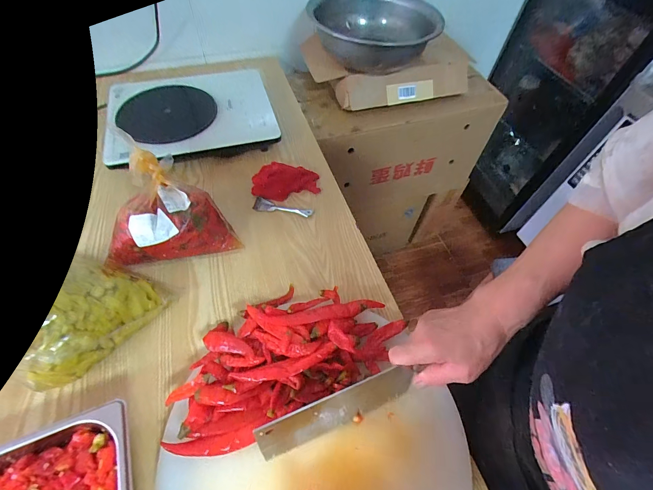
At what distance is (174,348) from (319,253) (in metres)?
0.276

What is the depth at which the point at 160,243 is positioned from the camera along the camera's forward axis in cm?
47.9

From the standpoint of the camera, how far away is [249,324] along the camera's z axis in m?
0.437

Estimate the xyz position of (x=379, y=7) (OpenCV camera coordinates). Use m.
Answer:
(0.171, -0.769, 1.005)

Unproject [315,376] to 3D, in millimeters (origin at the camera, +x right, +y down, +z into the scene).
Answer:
(-14, 170, 400)

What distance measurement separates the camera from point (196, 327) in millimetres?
472

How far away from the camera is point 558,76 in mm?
1304

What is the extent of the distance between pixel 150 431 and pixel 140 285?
0.197 meters

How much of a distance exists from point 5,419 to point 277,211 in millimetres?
481

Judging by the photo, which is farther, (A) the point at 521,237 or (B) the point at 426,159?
(A) the point at 521,237

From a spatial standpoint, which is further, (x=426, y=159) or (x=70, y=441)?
(x=426, y=159)

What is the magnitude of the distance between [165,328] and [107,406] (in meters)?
0.125

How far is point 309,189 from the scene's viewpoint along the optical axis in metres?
0.647

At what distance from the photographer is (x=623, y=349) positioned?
0.616 ft

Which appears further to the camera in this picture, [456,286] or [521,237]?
[456,286]

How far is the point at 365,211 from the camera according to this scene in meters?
1.114

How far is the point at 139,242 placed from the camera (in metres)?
0.475

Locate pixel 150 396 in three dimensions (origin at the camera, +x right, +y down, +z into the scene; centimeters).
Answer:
(-23.8, 20.6, 42.0)

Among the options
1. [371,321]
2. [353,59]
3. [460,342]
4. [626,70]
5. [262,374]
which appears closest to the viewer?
[460,342]

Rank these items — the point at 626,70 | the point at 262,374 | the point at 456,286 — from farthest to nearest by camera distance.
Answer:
the point at 456,286, the point at 626,70, the point at 262,374

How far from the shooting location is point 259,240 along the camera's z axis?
578mm

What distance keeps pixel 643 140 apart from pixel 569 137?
1.112 m

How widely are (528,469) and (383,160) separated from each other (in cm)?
78.8
